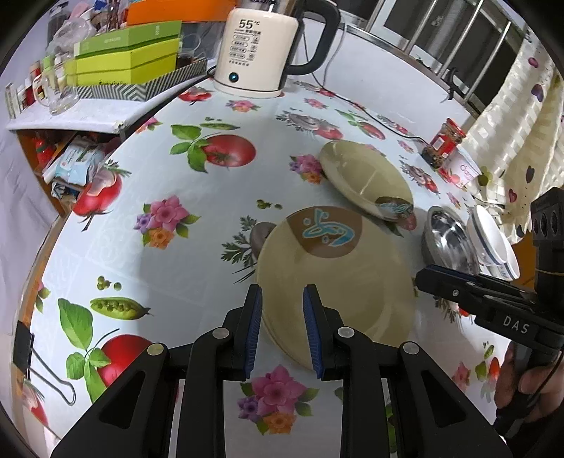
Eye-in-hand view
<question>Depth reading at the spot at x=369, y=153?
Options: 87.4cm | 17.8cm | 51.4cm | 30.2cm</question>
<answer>30.2cm</answer>
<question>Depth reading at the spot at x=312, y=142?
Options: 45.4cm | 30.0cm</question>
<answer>30.0cm</answer>
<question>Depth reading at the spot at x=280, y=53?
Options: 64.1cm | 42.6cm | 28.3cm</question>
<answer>28.3cm</answer>
